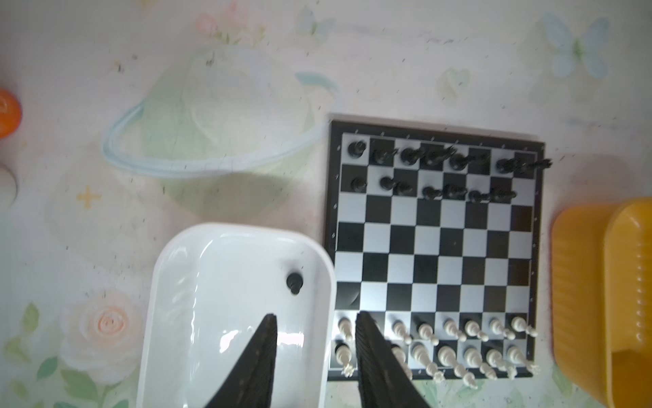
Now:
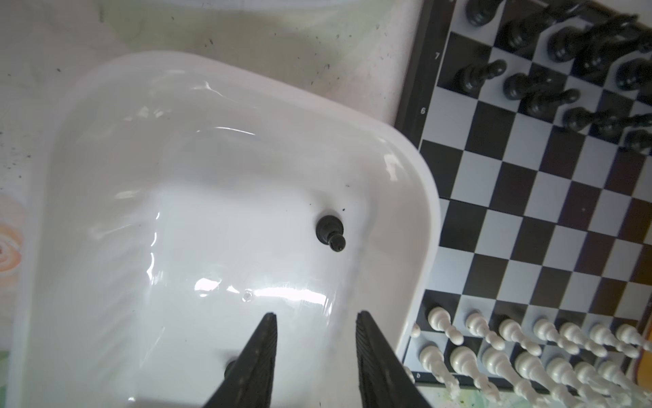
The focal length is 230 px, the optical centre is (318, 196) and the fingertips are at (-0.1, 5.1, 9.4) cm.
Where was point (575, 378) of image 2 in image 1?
[483, 362]
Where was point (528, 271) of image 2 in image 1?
[428, 289]
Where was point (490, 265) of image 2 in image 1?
[400, 288]
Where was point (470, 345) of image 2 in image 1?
[399, 345]
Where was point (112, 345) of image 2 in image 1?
[174, 370]
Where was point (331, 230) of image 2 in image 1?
[293, 282]
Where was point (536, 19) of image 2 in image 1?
[389, 148]
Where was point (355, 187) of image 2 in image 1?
[306, 253]
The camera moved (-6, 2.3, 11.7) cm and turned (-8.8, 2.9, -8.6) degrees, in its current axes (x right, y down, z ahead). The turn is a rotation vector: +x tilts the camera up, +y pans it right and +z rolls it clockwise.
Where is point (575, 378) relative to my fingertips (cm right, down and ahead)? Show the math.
Same point in image 1: (483, 362)
Lens distortion: small
Without the rotation = (483, 362) rotated by (8.8, -2.9, 8.6) degrees = (431, 328)
Parallax in x = 431 - 575 = -144 px
Pixels from centre = 431 - 318 = 113 px
Depth = (focal length * move right - pixels from centre * move ahead) / parallax = (230 * (-6) - 113 * 11.7) / (-144) = (-1380 - 1322.1) / (-144) = -2702.1 / (-144) = 18.8 cm
Right of the camera: about 21.0 cm
Down from the camera: about 13.9 cm
From the fingertips = (right, down, depth) - fingertips = (21.0, 13.9, 18.8) - (-0.1, 5.1, 9.4) = (21.1, 8.8, 9.4) cm
Would closing now pinch that exact spot? no
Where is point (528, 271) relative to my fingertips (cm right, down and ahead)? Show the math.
Same point in image 1: (428, 289)
Lens distortion: small
Without the rotation = (428, 289) rotated by (8.8, -2.9, 8.6) degrees = (397, 262)
Parallax in x = 397 - 528 = -131 px
Pixels from centre = 397 - 318 = 79 px
Depth = (focal length * move right - pixels from centre * move ahead) / parallax = (230 * (-6) - 79 * 11.7) / (-131) = (-1380 - 924.3) / (-131) = -2304.3 / (-131) = 17.6 cm
Right of the camera: about 16.2 cm
Down from the camera: about 5.4 cm
From the fingertips = (right, down, depth) - fingertips = (16.2, 5.4, 17.6) - (-0.1, 5.1, 9.4) = (16.3, 0.3, 8.2) cm
Would closing now pinch that exact spot? no
